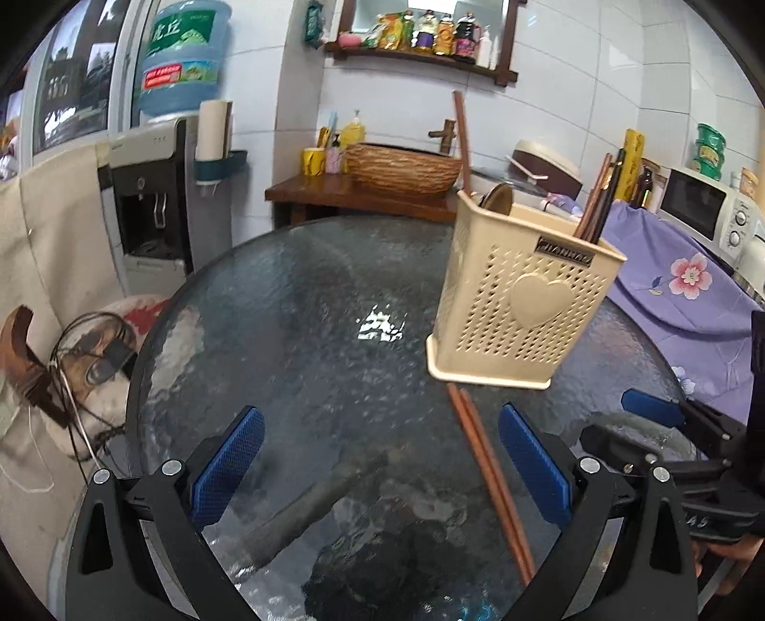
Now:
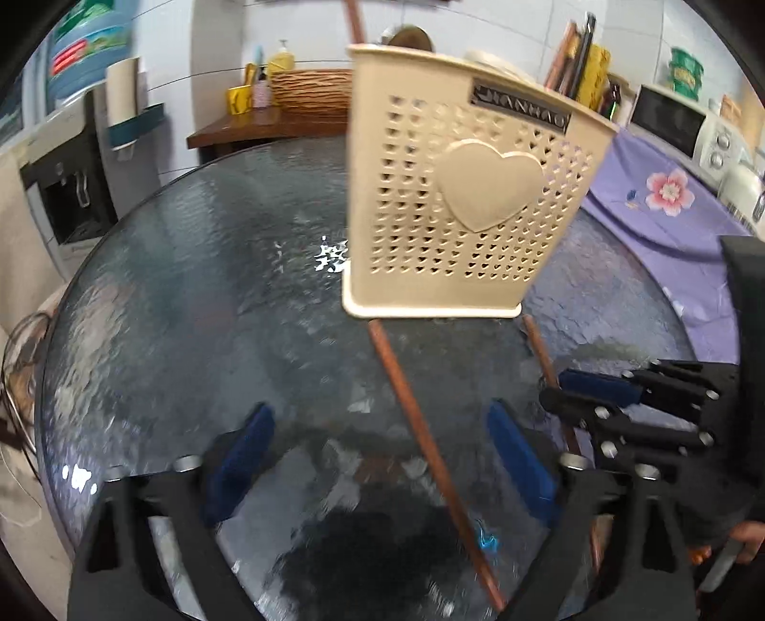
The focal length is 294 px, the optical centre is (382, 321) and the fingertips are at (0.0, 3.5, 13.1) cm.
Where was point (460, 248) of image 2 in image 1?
[515, 338]
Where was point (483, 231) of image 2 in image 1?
[531, 328]
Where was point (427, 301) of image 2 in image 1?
[487, 373]
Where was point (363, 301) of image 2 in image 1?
[444, 369]
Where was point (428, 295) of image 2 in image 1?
[488, 369]
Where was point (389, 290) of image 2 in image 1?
[464, 363]
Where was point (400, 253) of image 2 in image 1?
[476, 339]
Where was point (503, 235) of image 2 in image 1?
[543, 331]
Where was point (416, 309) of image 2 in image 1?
[479, 377]
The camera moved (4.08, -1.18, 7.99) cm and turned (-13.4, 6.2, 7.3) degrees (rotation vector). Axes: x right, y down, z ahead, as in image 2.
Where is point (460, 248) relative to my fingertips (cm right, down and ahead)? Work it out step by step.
Same point in image 1: (515, 338)
Lens distortion: too large to triangulate
Estimated depth ≈ 15.6 cm
Right of the camera ≈ 4.4 cm
Down from the camera ≈ -4.1 cm
Offset = (right, down, depth) - fingertips = (4.4, -4.1, 15.6) - (0.0, 3.5, 13.1) = (4.4, -7.6, 2.5) cm
Between the fingers? no
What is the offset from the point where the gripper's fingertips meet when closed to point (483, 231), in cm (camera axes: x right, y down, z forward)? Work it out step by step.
Same point in image 1: (531, 328)
Lens distortion: too large to triangulate
Estimated depth ≈ 14.7 cm
Right of the camera ≈ 5.5 cm
Down from the camera ≈ -4.9 cm
Offset = (right, down, depth) - fingertips = (5.5, -4.9, 14.7) - (0.0, 3.5, 13.1) = (5.5, -8.4, 1.6) cm
Between the fingers? no
